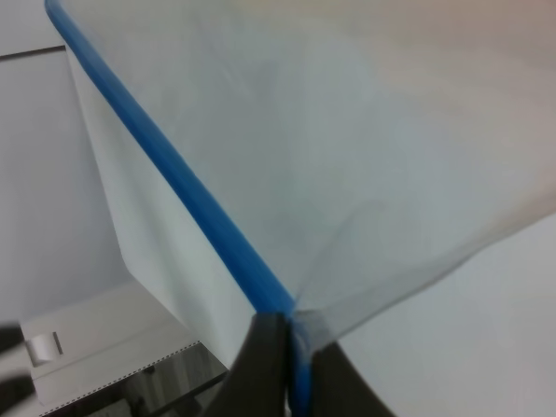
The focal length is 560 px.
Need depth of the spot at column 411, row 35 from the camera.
0.217 meters
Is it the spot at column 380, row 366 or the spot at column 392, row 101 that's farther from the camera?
the spot at column 380, row 366
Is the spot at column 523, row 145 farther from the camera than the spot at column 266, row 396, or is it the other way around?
the spot at column 523, row 145
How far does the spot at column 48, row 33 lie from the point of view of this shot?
0.661 meters
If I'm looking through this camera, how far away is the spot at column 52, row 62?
0.677 meters
